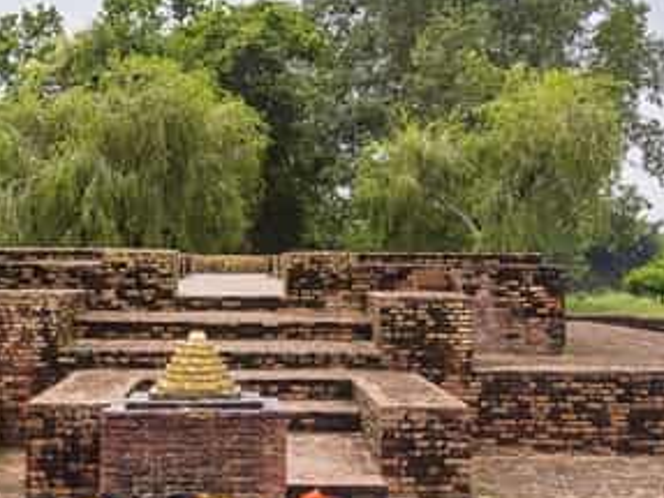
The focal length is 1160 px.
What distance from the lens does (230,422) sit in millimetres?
7289

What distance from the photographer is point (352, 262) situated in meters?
14.7

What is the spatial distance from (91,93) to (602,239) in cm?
1183

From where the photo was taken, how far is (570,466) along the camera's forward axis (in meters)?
10.4

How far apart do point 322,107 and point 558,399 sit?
827 inches

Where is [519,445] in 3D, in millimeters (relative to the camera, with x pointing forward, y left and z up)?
(11152, -1765, -1878)

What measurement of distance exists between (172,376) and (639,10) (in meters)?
30.6

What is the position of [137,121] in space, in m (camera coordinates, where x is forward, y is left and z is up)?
(22.09, 3.77, 2.45)

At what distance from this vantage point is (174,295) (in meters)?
13.3

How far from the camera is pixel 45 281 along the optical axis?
13016mm

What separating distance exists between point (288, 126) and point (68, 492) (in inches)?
925

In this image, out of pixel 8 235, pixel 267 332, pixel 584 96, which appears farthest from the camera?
pixel 584 96

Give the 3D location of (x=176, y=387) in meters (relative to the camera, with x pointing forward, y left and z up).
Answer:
(7.42, 1.01, -0.90)

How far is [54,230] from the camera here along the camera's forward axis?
852 inches

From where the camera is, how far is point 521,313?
15796mm

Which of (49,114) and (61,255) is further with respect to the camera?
(49,114)

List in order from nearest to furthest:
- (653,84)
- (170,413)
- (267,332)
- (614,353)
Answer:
(170,413)
(267,332)
(614,353)
(653,84)

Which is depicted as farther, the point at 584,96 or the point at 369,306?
the point at 584,96

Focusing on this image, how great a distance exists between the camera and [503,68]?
1286 inches

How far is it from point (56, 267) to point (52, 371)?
248cm

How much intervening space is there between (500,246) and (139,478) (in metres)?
17.4

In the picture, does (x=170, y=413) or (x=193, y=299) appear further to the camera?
(x=193, y=299)

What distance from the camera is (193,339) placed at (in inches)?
305
